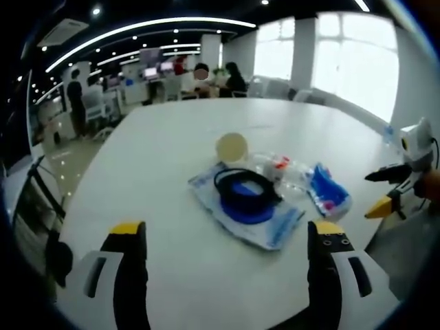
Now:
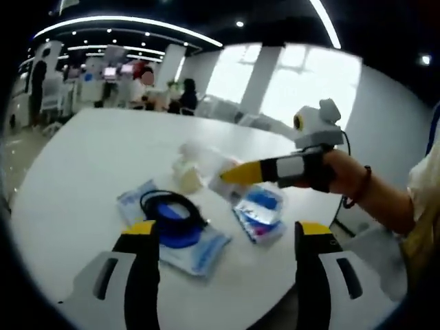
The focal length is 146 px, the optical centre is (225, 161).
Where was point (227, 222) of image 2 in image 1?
[300, 196]
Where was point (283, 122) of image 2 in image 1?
[337, 95]
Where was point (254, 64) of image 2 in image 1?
[294, 40]
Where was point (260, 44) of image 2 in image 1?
[292, 18]
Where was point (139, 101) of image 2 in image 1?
[191, 92]
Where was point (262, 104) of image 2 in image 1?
[313, 78]
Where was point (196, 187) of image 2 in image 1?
[265, 164]
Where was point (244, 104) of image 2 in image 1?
[294, 80]
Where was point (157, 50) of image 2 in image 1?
[192, 43]
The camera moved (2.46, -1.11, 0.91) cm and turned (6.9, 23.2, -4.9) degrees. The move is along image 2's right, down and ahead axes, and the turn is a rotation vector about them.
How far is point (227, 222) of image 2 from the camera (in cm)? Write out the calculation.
Same point in image 1: (300, 196)
Lens distortion: too large to triangulate
Estimated depth ≈ 29.8 cm
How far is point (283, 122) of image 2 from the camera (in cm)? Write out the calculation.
Same point in image 1: (337, 95)
Lens distortion: too large to triangulate
Estimated depth ≈ 243.2 cm
